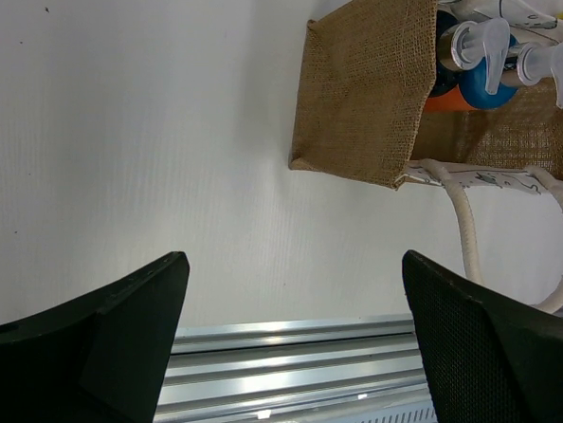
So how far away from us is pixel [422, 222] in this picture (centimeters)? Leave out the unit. 44.3
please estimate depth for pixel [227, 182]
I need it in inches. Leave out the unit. 13.7
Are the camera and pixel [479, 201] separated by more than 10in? Yes.
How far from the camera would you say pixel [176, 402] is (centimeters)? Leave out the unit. 37.0
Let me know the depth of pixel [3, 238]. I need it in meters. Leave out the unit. 0.290
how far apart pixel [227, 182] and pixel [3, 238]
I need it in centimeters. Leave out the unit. 18.3
